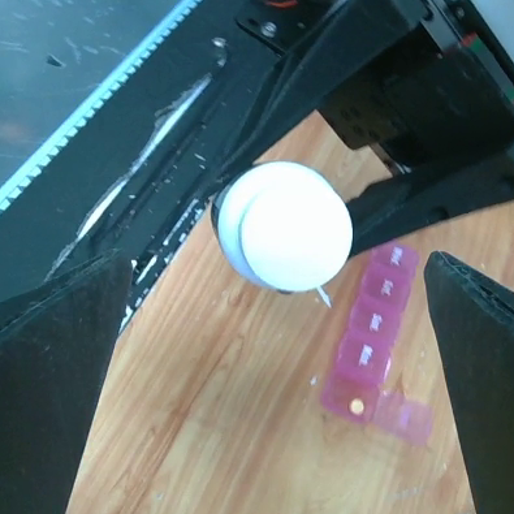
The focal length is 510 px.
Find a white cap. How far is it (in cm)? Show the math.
Position in the image: (285, 234)
Opposite edges: (217, 226), (351, 226)
Size in pixels = 351 - 217 = 134 px
True size ~ 4.8 cm
Depth = focal length * true size / size in pixels = 510 * 4.8 / 134 = 18.3 cm
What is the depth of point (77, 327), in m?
0.117
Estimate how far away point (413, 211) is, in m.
0.209
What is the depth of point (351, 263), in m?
0.423
